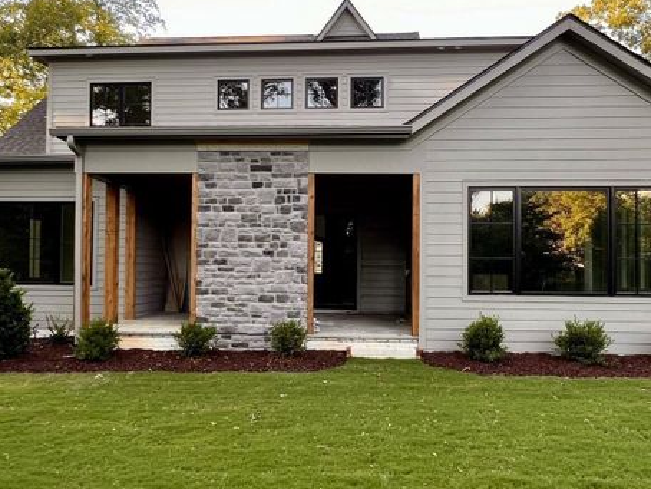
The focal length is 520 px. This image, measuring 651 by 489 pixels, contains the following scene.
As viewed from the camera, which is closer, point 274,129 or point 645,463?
point 645,463

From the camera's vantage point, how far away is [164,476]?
3841mm

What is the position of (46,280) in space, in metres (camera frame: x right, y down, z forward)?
(-5.81, 0.75, 10.84)

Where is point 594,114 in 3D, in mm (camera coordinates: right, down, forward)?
(4338, -2098, 8309)

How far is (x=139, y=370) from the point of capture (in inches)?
301

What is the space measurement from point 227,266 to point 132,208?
324 centimetres

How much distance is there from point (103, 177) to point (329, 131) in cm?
456

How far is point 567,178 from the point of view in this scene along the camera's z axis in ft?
27.4

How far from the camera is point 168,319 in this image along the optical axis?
431 inches

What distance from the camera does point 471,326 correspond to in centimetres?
802

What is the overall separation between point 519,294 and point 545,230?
3.73 feet

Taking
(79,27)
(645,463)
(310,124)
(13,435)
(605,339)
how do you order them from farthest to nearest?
1. (79,27)
2. (310,124)
3. (605,339)
4. (13,435)
5. (645,463)

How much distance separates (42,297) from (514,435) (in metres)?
9.70

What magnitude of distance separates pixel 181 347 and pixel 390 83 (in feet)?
22.7

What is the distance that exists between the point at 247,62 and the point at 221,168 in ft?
11.5

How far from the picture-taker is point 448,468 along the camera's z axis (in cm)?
398

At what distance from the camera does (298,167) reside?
891 centimetres

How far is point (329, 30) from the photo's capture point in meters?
11.7

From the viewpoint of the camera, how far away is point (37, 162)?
10.6 meters

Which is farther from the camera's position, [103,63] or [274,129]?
[103,63]

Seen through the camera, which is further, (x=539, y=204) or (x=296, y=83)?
(x=296, y=83)

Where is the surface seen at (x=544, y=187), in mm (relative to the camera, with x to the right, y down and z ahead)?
(3576, -932, 8406)

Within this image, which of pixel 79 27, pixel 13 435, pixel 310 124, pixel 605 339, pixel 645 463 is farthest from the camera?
pixel 79 27
